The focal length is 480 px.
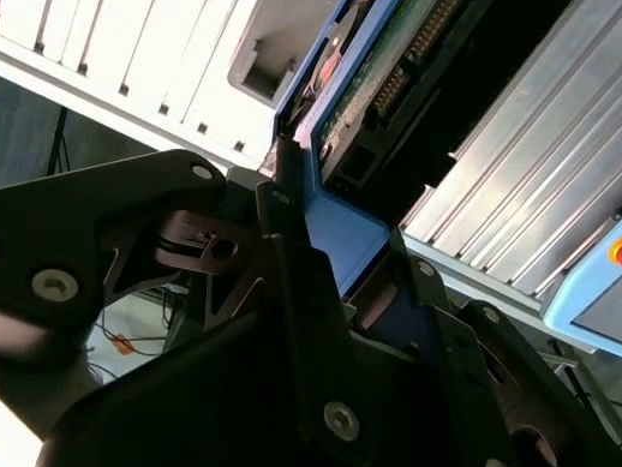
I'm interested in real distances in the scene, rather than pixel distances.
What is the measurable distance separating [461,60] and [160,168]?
0.249ft

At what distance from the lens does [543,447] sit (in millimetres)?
101

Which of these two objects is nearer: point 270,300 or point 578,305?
point 270,300

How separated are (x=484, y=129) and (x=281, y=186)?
1.318 feet

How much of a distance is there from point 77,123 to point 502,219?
1.18m

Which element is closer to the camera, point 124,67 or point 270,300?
point 270,300

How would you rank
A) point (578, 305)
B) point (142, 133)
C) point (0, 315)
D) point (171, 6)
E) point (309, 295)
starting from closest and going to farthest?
point (0, 315) < point (309, 295) < point (171, 6) < point (142, 133) < point (578, 305)

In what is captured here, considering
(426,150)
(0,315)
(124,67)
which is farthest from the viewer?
(124,67)

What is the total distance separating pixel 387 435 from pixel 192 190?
0.06m

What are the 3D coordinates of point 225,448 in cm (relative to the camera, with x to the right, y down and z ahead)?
(-1.1, 2.8, 6.2)

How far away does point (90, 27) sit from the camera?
15.93 inches

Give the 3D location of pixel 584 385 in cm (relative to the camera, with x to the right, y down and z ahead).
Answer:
(92.1, 51.5, 163.0)

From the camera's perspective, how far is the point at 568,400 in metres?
0.10

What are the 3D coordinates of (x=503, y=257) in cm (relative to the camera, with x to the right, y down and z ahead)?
(22.1, 2.8, 55.4)

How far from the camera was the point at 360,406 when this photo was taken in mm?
71

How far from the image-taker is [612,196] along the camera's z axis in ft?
1.69

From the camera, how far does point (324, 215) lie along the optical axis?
0.430ft

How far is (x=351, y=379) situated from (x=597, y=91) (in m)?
0.49

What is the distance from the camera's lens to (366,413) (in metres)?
0.07

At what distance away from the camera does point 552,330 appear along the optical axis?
2.001 ft

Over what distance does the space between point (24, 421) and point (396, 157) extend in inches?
3.98

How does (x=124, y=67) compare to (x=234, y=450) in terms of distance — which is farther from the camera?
(x=124, y=67)

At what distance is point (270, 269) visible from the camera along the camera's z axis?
93 mm
